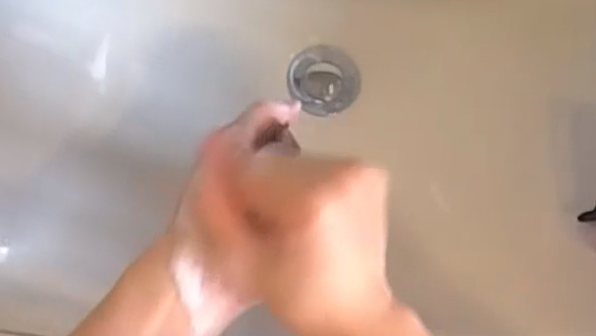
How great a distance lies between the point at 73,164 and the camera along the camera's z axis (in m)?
0.52

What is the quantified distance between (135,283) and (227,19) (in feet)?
1.02

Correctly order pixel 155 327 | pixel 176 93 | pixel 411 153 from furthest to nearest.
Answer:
pixel 411 153, pixel 176 93, pixel 155 327

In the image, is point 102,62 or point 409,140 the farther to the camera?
point 409,140

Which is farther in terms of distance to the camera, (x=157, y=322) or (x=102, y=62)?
(x=102, y=62)

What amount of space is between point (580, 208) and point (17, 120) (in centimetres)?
39.6

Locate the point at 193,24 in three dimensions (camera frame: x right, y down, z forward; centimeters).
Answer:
(-8.2, -11.4, 56.8)

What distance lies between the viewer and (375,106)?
0.67 m

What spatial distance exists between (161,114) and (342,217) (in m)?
0.29

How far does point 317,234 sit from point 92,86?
293mm

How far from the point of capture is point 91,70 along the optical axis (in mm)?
524

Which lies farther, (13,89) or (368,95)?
(368,95)

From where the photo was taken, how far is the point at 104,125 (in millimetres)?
535

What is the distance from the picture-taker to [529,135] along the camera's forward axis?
0.57 meters

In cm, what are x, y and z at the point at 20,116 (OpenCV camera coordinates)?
(-18.9, -3.5, 49.2)

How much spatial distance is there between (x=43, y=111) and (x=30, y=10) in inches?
2.72

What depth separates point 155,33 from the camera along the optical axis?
551mm

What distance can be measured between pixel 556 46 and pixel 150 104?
1.042ft

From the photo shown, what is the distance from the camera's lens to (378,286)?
338mm

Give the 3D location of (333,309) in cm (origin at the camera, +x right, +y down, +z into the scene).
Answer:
(1.6, 6.2, 31.6)

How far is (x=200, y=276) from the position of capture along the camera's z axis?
0.33m

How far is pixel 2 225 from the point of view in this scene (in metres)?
0.49

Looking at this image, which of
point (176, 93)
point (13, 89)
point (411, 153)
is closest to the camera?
point (13, 89)
